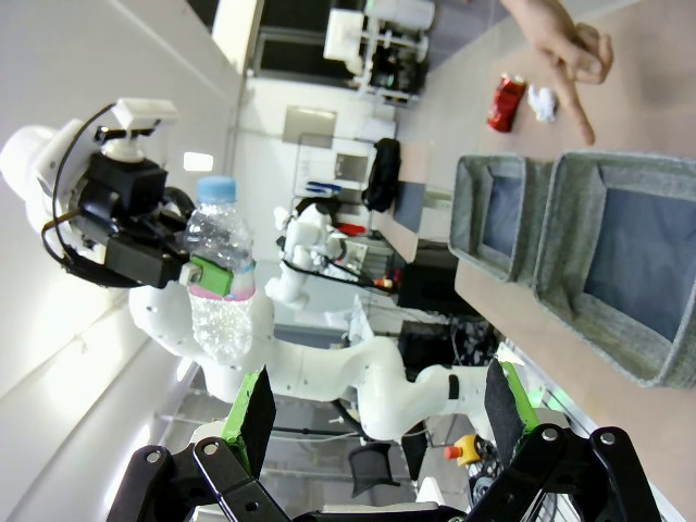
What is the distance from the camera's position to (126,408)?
2709 mm

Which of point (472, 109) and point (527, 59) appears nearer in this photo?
point (527, 59)

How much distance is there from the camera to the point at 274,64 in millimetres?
4799

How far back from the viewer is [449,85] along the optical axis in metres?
3.56

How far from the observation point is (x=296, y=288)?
1787 mm

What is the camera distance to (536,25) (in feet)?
1.01

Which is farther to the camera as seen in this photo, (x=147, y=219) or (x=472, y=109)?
(x=472, y=109)

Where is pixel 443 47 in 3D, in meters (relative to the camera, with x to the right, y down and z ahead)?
(1.057, -2.443, 3.761)

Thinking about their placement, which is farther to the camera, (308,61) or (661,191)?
(308,61)

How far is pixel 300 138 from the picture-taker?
203.11 inches

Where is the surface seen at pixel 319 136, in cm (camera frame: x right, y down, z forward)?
(-35.5, -184.3, 517.9)

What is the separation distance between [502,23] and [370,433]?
2.95 metres

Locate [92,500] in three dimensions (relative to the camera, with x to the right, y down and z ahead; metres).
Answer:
(-1.754, 1.582, 2.048)

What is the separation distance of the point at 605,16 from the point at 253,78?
16.997ft

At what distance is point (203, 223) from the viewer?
0.987 feet

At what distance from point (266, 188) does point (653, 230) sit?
17.315 feet

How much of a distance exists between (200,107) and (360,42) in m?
2.08

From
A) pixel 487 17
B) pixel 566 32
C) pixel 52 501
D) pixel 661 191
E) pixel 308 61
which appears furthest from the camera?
pixel 308 61

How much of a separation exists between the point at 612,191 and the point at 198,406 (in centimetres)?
417.9

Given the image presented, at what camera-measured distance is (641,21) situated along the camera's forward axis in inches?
14.10

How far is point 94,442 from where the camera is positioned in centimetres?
218.4

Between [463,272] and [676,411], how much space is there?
2.287ft

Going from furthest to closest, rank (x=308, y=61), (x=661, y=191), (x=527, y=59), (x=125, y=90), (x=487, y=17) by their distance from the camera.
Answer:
(x=308, y=61), (x=487, y=17), (x=125, y=90), (x=527, y=59), (x=661, y=191)
